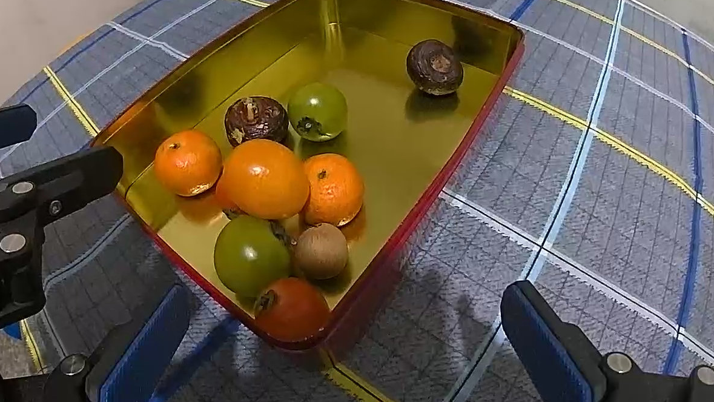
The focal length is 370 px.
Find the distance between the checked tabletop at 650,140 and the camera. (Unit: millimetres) 211 mm.
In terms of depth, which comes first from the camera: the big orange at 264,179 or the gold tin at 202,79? The big orange.
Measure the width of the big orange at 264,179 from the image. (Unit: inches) 1.6 in.
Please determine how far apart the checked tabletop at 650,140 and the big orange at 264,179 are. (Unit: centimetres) 27.3 cm.
